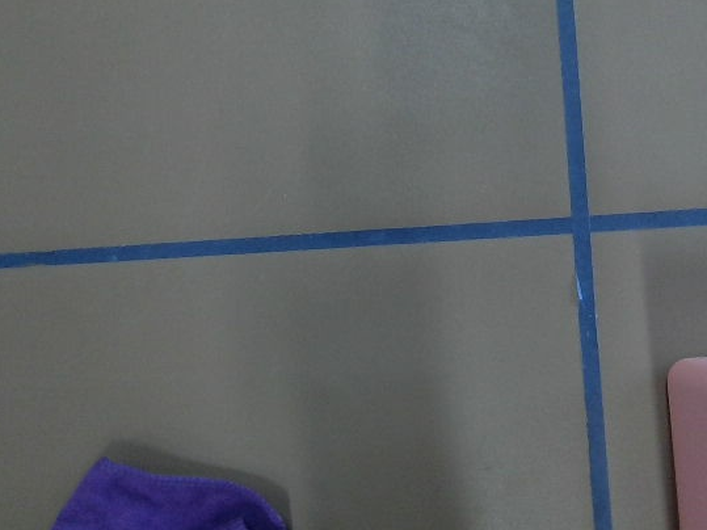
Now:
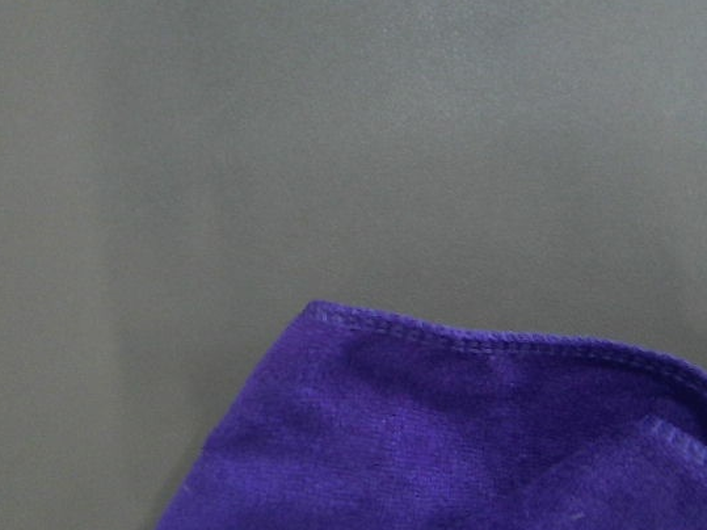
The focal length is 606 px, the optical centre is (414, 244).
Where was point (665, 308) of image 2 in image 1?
[266, 464]
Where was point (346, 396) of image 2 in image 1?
[115, 500]
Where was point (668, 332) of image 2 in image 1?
[267, 476]
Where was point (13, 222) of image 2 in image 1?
out of view
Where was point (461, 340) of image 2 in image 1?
[159, 479]
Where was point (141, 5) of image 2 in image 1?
[41, 310]
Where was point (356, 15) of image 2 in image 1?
[135, 319]
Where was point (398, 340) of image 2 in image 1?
[134, 477]
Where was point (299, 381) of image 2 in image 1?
[93, 492]
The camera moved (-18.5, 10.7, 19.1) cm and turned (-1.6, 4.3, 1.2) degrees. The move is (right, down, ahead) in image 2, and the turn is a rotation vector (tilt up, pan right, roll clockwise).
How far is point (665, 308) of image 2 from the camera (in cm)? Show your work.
Match in image 1: (266, 464)
Lens distortion: small
With the camera's turn undone = (266, 464) rotated by (1.6, -4.3, -1.2) degrees = (223, 453)
Shift in x = 223 - 665 = -442 px
Pixels from centre = 223 - 414 = -191 px
Depth = (focal length * move right - pixels from centre * move ahead) / shift = (606 * (-18.5) - (-191) * 19.1) / (-442) = (-11211 - (-3648.1)) / (-442) = -7562.9 / (-442) = 17.1 cm
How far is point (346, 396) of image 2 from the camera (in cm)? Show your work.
Match in image 1: (115, 500)
Lens distortion: small
With the camera's turn undone = (115, 500) rotated by (1.6, -4.3, -1.2) degrees = (66, 497)
Shift in x = 66 - 346 = -280 px
Pixels from centre = 66 - 414 = -348 px
Depth = (focal length * move right - pixels from centre * move ahead) / shift = (606 * (-18.5) - (-348) * 19.1) / (-280) = (-11211 - (-6646.8)) / (-280) = -4564.2 / (-280) = 16.3 cm
